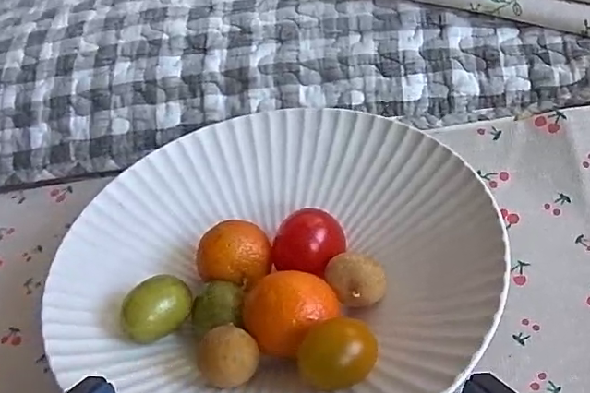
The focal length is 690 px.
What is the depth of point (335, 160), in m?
0.367
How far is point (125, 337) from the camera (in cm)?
31.1
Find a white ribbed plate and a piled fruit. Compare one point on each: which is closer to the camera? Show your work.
White ribbed plate: at (409, 202), depth ≈ 33.6 cm
Piled fruit: at (276, 298), depth ≈ 28.8 cm
Compare the depths: 28.8 < 33.6
Closer to the camera: piled fruit
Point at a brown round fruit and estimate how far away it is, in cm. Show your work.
Position in the image: (358, 277)
Edges: (341, 254), (374, 303)
Span in the image = sqrt((374 - 341)^2 + (303 - 254)^2) = 59 px
Real span ≈ 2.7 cm
Distance = focal length * real span / span in the image = 690 * 2.7 / 59 = 31.6 cm
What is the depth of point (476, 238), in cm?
30.0
